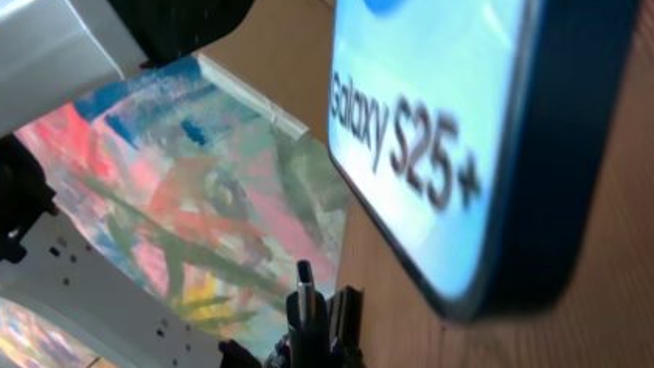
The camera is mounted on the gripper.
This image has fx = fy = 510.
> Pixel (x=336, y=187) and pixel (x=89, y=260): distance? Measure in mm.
677
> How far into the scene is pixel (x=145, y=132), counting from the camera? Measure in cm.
98.2
